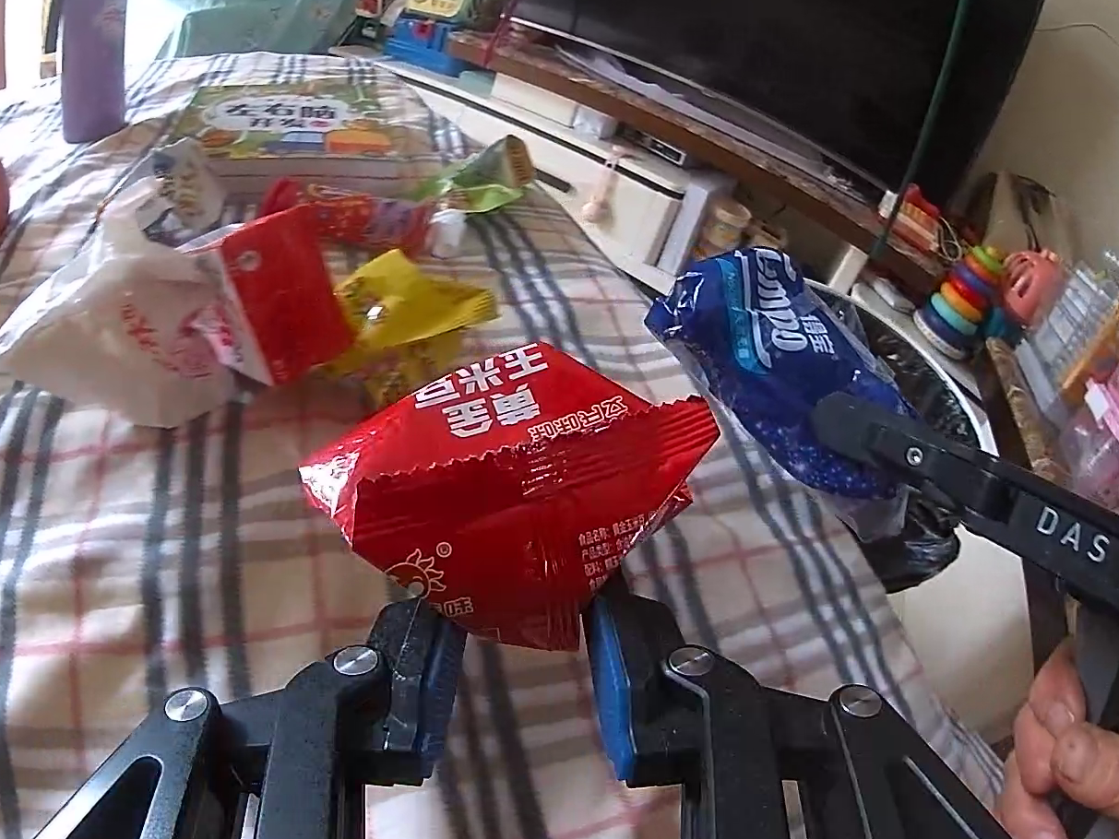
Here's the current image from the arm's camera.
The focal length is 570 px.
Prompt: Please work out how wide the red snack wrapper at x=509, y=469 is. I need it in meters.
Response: 0.047

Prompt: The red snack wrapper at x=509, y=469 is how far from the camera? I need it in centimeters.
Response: 9.1

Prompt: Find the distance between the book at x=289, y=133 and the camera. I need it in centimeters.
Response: 32.9

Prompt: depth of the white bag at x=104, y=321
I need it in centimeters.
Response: 13.4

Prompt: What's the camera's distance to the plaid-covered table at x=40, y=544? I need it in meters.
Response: 0.130

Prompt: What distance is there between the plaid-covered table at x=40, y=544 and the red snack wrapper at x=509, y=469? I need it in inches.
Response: 6.3

